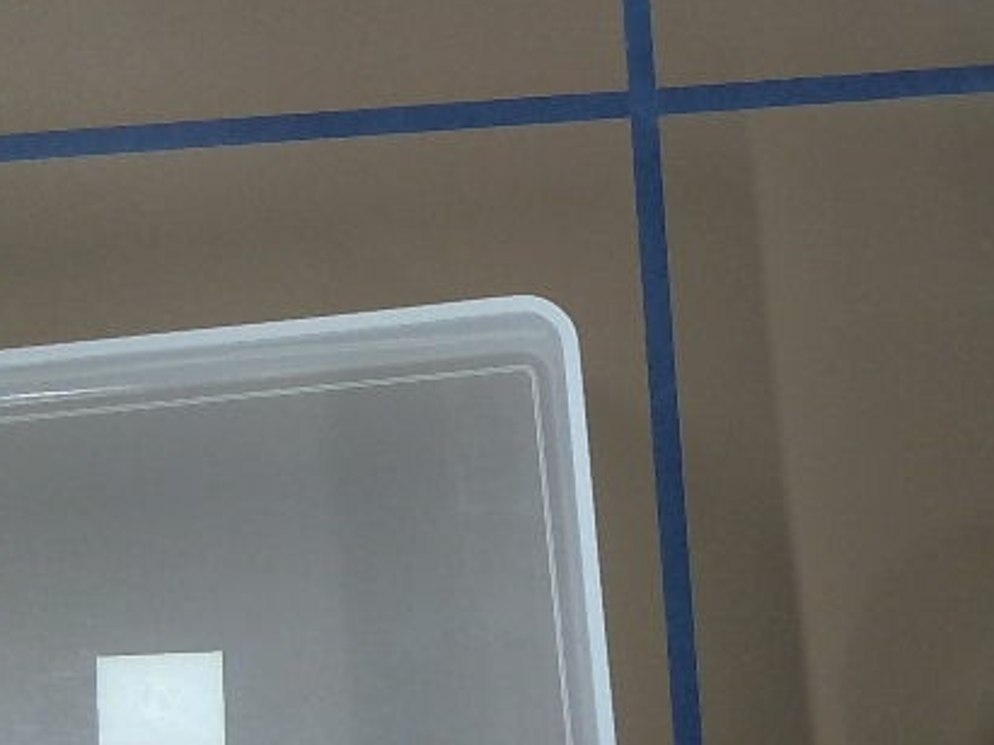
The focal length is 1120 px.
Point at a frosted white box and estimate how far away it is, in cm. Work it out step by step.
Position in the image: (155, 702)
Edge pixels: (97, 705), (223, 705)
Size in pixels = 223 - 97 = 126 px
Real size: about 4.5 cm
Depth = focal length * real size / size in pixels = 1120 * 4.5 / 126 = 40.0 cm
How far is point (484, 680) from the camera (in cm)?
39.9
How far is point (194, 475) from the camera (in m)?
0.41
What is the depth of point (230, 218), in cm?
41.1
